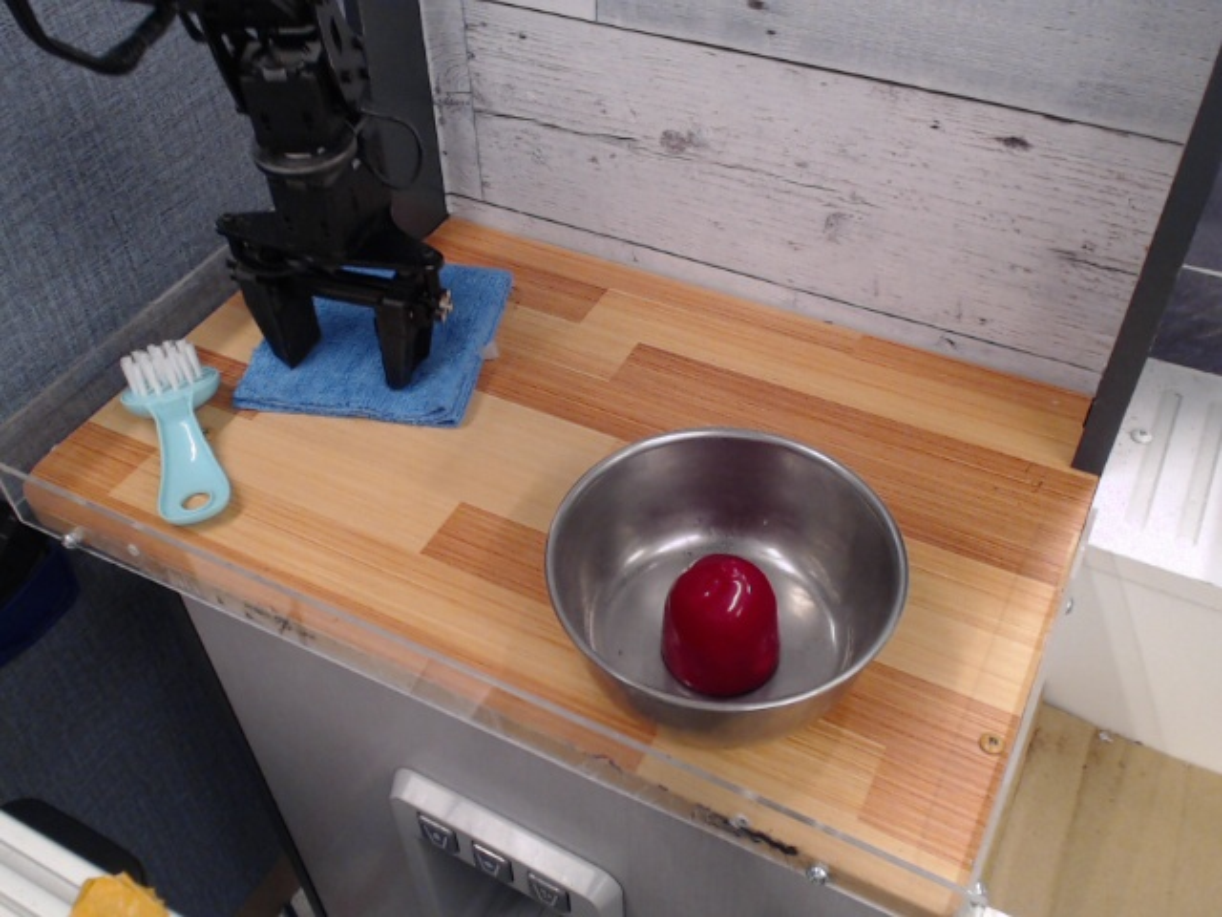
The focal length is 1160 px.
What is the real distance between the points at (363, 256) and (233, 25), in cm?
10.3
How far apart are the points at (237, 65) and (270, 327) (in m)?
0.120
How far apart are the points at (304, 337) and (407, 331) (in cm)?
7.4
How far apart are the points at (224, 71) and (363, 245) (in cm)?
8.7
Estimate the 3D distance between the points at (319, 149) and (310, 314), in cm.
11.1
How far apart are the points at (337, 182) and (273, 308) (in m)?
0.077
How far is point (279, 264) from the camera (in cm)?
49.9
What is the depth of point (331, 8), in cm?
40.5
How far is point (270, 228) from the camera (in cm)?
48.7
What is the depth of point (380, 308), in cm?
47.8
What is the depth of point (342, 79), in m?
0.421
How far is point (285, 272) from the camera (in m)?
0.495
